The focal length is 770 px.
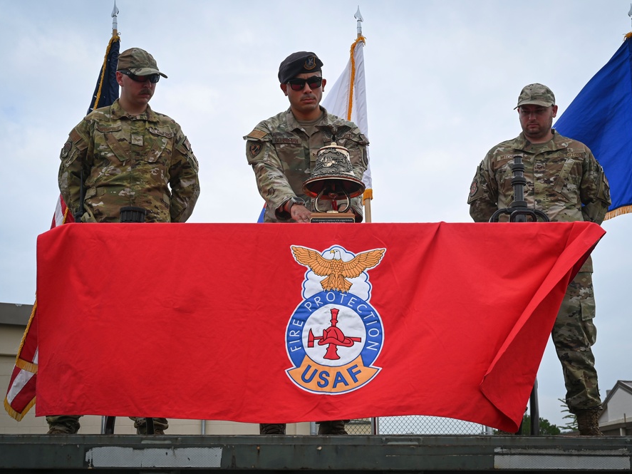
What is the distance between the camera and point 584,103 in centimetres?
749

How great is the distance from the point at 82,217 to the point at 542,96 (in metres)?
2.69

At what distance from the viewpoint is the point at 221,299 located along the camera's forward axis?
304 cm

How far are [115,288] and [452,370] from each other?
1354mm

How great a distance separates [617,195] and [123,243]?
17.5 feet

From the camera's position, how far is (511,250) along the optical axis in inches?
123

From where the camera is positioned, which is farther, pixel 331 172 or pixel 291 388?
pixel 331 172

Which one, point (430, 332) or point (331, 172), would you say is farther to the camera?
point (331, 172)

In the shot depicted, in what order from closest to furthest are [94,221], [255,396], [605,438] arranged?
[605,438]
[255,396]
[94,221]

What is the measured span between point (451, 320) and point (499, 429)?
45 cm

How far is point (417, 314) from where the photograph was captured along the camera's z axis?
9.85ft

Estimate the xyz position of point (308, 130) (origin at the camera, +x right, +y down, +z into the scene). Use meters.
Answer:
(-0.04, -0.64, 4.63)

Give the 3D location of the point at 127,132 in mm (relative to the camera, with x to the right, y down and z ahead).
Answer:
(-1067, -592, 4379)

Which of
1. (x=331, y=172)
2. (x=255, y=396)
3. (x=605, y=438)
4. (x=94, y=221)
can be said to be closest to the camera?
(x=605, y=438)

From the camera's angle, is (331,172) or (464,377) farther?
(331,172)

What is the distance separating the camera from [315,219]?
3.35 m

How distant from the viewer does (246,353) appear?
296cm

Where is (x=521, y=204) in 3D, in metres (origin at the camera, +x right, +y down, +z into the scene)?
(0.90, -0.14, 3.39)

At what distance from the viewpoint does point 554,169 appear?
4.49 m

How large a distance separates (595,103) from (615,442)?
5.61 metres

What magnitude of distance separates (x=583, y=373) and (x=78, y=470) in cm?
253

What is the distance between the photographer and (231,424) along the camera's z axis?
9582 mm

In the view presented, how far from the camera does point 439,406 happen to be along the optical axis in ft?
9.39
